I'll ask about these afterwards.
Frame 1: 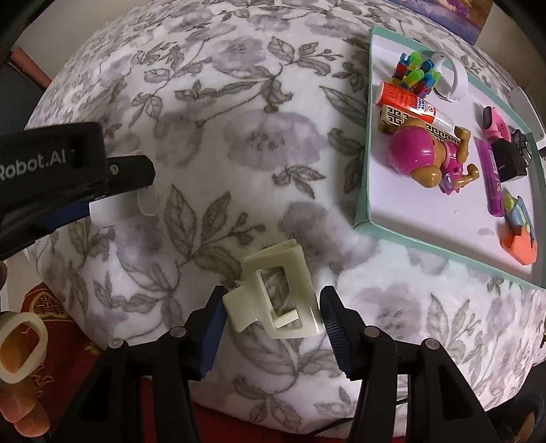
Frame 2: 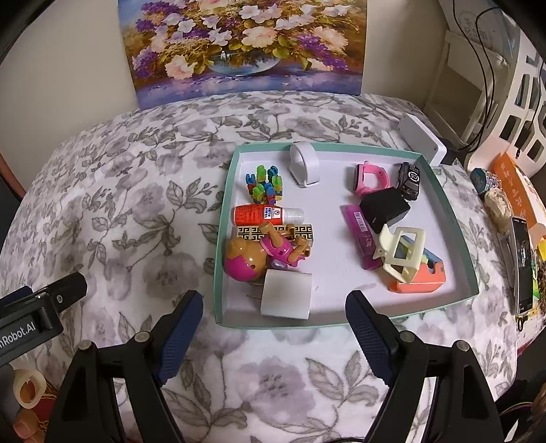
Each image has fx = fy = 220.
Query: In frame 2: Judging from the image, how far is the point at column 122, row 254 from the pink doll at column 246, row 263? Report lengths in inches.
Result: 7
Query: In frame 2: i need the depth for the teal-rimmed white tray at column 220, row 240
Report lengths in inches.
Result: 8
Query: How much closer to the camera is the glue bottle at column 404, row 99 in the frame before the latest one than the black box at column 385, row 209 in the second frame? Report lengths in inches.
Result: 3
